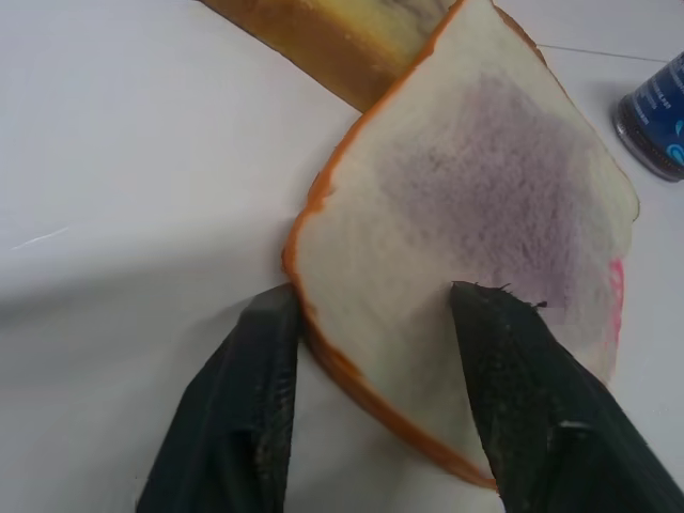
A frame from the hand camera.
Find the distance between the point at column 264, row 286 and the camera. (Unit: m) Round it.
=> 0.09
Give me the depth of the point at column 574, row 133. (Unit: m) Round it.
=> 0.15
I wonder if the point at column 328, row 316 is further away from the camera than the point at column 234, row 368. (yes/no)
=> Yes
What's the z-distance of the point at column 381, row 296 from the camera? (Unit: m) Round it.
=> 0.10
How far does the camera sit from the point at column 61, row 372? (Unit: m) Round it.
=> 0.08
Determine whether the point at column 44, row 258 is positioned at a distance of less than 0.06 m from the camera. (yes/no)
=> No
